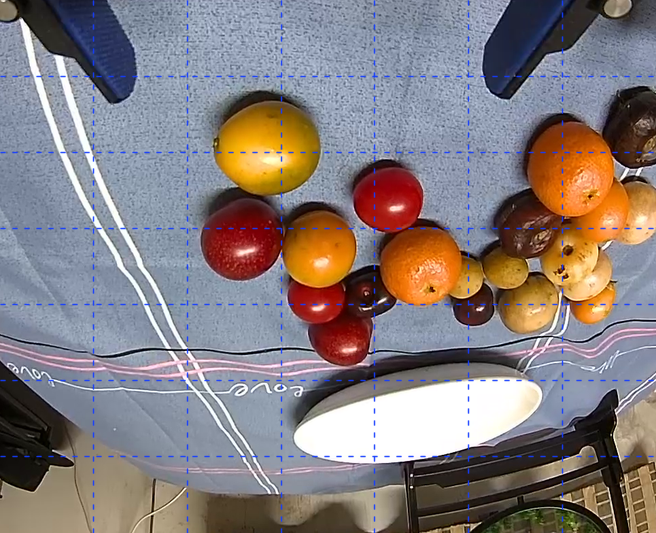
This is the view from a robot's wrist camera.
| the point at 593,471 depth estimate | 529 millimetres. |
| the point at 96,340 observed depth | 285 millimetres. |
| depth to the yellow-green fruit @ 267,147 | 148 millimetres. |
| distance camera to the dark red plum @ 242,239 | 184 millimetres. |
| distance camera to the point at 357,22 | 137 millimetres. |
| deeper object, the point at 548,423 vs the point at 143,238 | The point at 548,423. |
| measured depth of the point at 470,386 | 394 millimetres. |
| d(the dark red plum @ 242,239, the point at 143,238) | 74 millimetres. |
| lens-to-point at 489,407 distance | 436 millimetres. |
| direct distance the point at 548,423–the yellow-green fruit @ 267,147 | 599 millimetres. |
